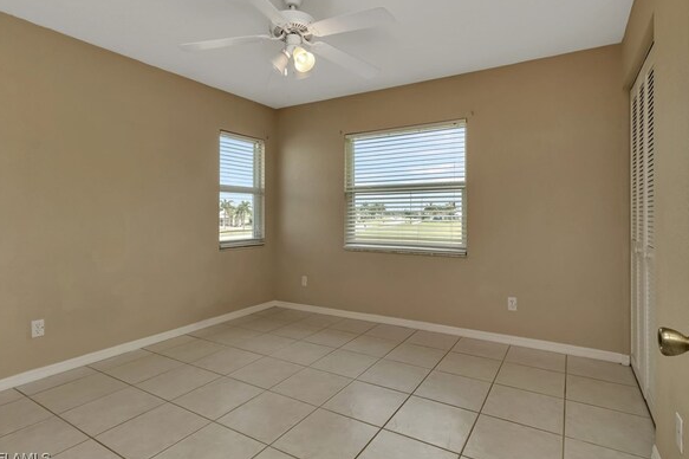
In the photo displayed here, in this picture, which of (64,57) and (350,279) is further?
(350,279)

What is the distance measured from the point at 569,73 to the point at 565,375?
2.43 metres

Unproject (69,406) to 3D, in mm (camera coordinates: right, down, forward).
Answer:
(-1723, 1104, 2295)

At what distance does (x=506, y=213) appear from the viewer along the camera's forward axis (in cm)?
331

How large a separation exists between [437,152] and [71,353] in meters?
3.66

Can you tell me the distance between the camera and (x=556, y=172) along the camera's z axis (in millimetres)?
3085

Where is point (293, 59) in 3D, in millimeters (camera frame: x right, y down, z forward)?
(-319, -1068, 2244)

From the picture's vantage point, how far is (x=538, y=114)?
3.14m

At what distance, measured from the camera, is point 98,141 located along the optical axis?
2.96 metres

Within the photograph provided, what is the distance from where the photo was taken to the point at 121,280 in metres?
3.16

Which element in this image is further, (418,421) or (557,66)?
(557,66)

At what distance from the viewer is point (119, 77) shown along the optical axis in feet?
10.1

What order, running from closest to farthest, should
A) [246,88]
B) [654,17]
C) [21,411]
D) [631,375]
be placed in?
[654,17] < [21,411] < [631,375] < [246,88]

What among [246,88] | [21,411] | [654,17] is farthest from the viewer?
[246,88]

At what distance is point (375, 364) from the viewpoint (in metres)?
2.90

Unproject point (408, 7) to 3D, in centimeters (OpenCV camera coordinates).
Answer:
(43, -148, 236)

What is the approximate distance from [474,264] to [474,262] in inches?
0.9

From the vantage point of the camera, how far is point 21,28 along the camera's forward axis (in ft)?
8.27

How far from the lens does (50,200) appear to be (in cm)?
270

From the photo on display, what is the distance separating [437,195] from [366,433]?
2.40m

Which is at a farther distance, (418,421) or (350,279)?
(350,279)

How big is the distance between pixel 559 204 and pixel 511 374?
1.48 metres

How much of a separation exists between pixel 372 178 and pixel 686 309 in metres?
3.07
